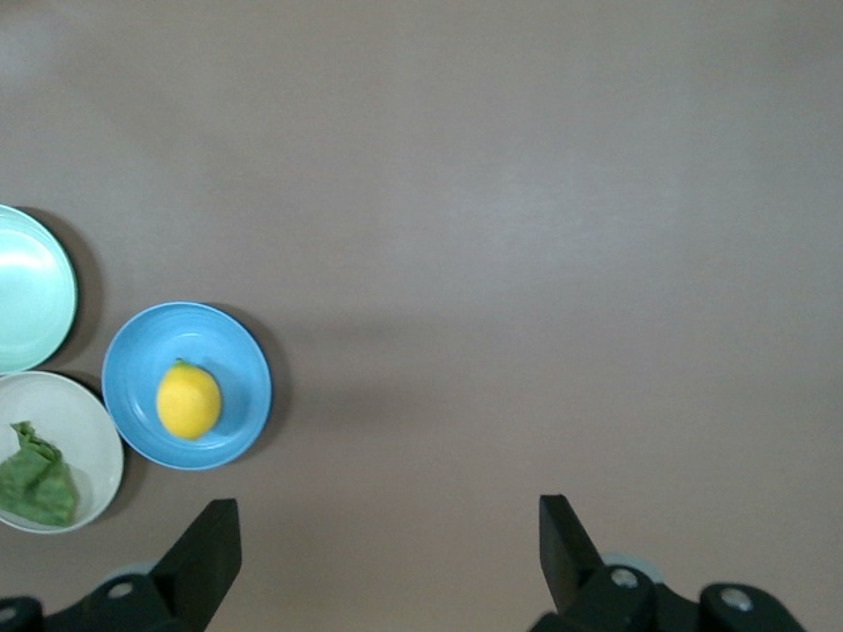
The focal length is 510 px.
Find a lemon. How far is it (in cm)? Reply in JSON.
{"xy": [189, 400], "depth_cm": 55.0}
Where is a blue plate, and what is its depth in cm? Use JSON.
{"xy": [137, 354], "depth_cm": 59.7}
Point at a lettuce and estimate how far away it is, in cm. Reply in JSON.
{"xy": [36, 482], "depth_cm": 61.0}
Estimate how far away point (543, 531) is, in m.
0.146
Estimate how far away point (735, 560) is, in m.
0.602
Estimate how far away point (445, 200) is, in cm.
57.5
